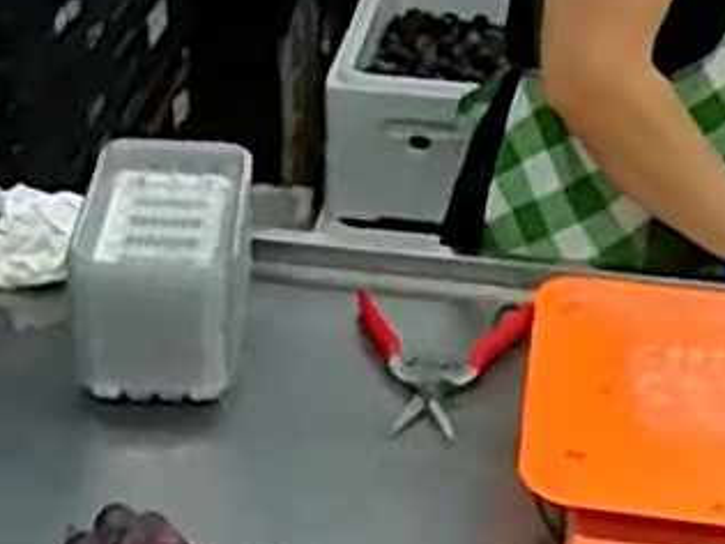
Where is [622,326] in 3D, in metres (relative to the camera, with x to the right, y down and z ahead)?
(0.173, 0.036, 0.951)

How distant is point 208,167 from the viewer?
115.2cm

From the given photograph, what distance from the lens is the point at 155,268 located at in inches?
39.13

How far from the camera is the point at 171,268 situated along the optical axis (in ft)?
3.264

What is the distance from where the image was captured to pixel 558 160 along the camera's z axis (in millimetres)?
1210

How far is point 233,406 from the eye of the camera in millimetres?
1066

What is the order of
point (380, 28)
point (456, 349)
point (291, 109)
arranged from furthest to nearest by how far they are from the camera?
point (291, 109) → point (380, 28) → point (456, 349)

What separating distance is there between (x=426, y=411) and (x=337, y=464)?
0.091 m

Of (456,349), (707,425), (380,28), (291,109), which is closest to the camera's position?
(707,425)

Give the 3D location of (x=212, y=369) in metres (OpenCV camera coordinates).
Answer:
(-0.108, 0.071, 1.050)

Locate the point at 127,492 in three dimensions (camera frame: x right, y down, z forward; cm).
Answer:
(-15.5, 14.5, 96.1)

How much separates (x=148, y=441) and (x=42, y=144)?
1.324 feet

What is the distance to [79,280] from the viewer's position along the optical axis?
997 mm

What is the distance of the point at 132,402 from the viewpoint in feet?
3.473

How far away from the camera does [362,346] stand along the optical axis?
113.1 cm

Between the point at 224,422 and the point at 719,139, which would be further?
the point at 719,139

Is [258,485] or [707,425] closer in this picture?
[707,425]

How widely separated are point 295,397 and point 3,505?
23.0 centimetres

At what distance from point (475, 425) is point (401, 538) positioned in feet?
0.439

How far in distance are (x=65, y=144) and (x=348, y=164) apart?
1.804 ft

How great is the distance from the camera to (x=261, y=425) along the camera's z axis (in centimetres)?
104.9

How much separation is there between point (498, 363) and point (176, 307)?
0.258 meters

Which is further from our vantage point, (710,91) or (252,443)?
(710,91)
